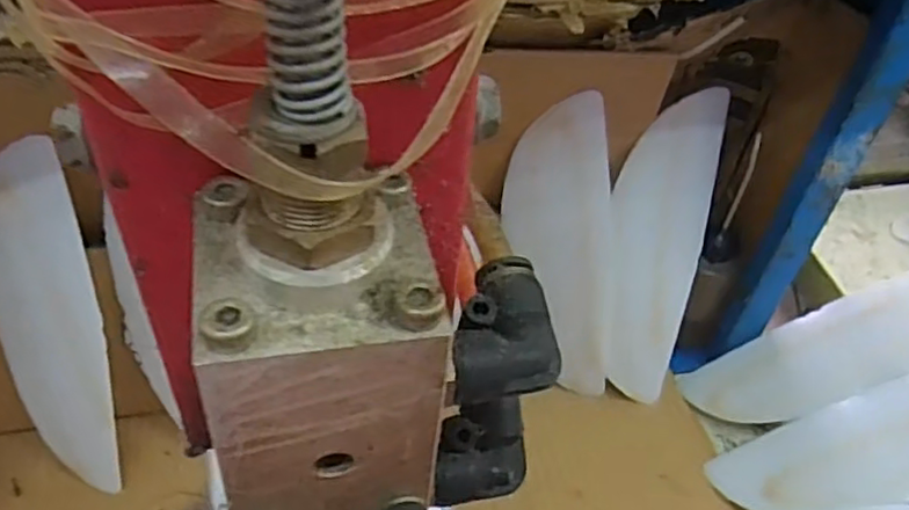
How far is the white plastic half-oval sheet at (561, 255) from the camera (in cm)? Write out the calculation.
Edges: (580, 91), (578, 392)
Physical size ≈ 20.0 cm
Size in pixels = √((580 − 578)² + (392 − 91)²) = 301 px
Focal length ≈ 760 px
Distance = focal length × physical size ÷ size in pixels = 760 × 20.0 ÷ 301 = 50.5 cm
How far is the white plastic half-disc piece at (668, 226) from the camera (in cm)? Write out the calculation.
Edges: (702, 90), (638, 402)
Physical size ≈ 21.5 cm
Size in pixels = √((702 − 638)² + (402 − 90)²) = 318 px
Distance = focal length × physical size ÷ size in pixels = 760 × 21.5 ÷ 318 = 51.4 cm
